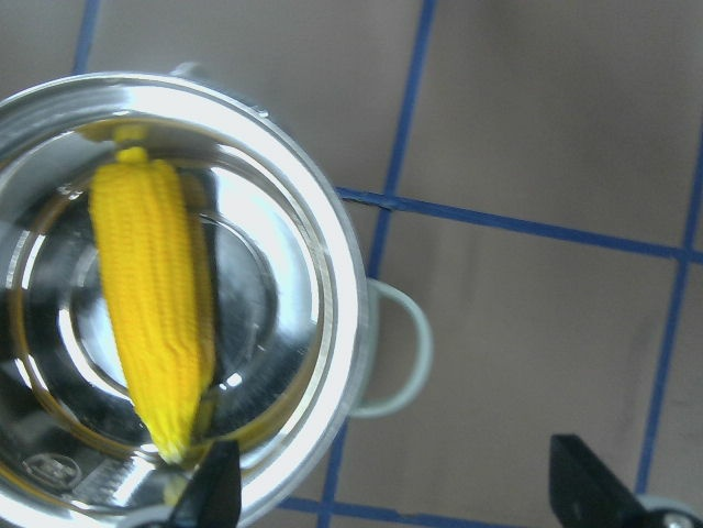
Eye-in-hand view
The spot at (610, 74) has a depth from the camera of 401 millimetres.
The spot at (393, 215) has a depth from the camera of 391 millimetres.
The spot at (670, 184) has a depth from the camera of 405 millimetres.
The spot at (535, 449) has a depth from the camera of 400 millimetres.
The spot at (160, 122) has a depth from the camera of 267 millimetres.
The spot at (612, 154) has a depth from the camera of 401 millimetres.
